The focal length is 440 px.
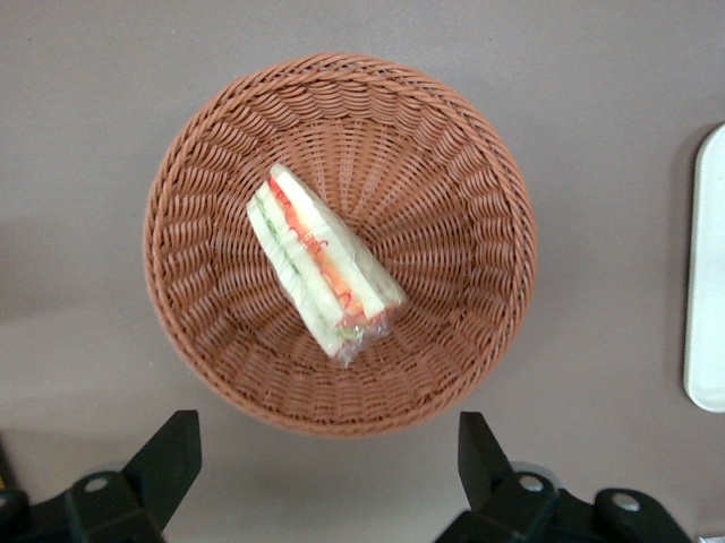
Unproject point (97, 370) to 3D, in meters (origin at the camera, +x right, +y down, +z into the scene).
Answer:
(-0.252, 0.088, 0.411)

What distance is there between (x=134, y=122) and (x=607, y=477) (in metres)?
0.55

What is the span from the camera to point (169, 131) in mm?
353

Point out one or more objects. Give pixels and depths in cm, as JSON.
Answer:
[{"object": "sandwich", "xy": [322, 261], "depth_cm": 27.7}, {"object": "basket", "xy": [453, 226], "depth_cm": 35.9}]

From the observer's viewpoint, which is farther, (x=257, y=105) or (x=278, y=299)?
(x=278, y=299)

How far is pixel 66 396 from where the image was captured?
0.42 m

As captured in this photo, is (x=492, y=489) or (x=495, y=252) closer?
(x=492, y=489)

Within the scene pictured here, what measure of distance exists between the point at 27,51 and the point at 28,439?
13.97 inches

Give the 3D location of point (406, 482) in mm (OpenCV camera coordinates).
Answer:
(41, 209, 445)

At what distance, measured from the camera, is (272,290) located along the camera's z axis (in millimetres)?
373

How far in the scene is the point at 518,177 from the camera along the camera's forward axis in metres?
0.30

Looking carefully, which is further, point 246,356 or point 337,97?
point 246,356

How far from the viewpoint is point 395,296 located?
0.983ft

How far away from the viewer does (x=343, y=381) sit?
15.45 inches

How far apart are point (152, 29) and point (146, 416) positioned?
1.121ft

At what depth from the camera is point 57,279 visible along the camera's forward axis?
0.39m

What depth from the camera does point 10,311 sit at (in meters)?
0.40

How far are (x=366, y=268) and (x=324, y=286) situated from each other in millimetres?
30
